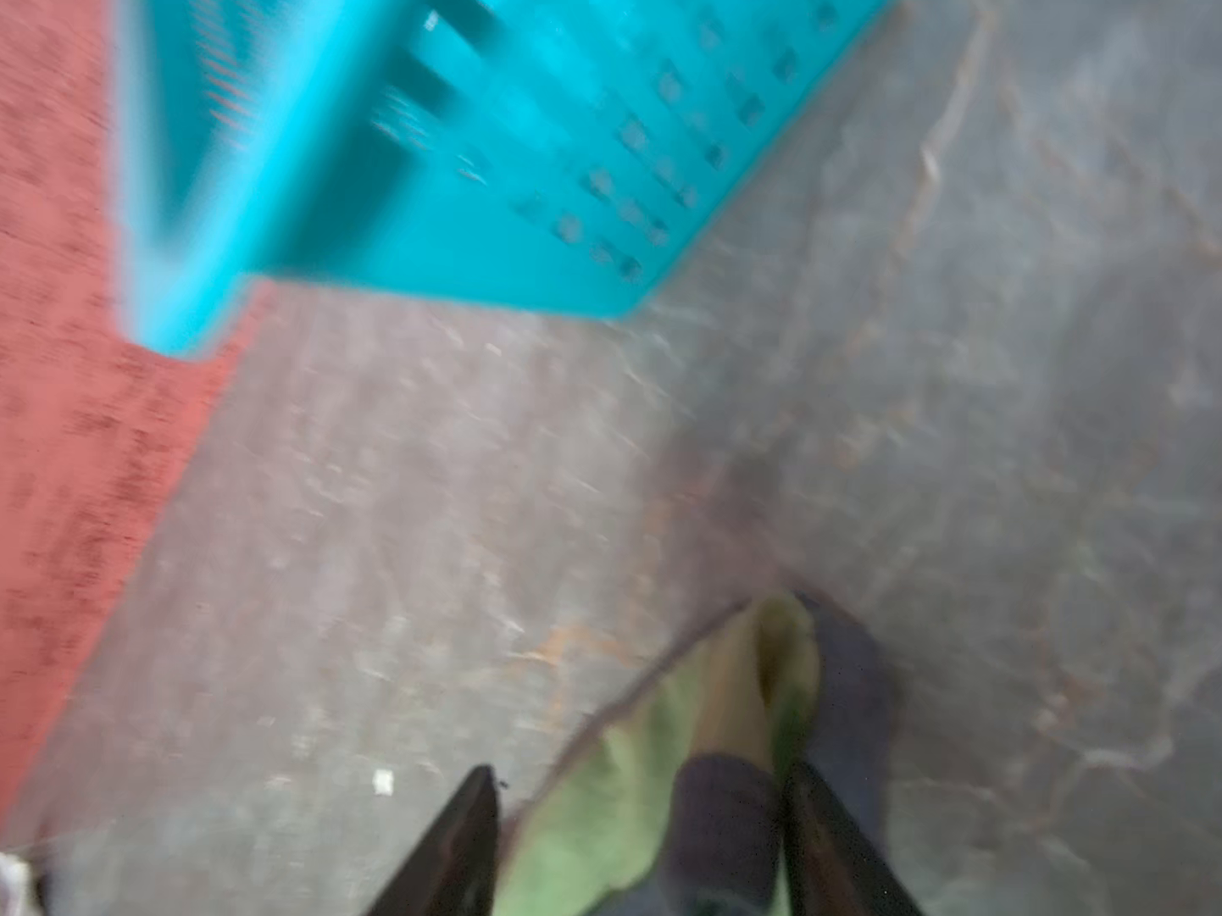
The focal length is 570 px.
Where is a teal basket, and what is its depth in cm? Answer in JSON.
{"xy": [493, 141], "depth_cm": 9.3}
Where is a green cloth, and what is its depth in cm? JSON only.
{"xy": [589, 833], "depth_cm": 13.8}
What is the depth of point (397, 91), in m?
0.078
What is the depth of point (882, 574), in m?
0.117
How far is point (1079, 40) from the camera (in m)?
0.111
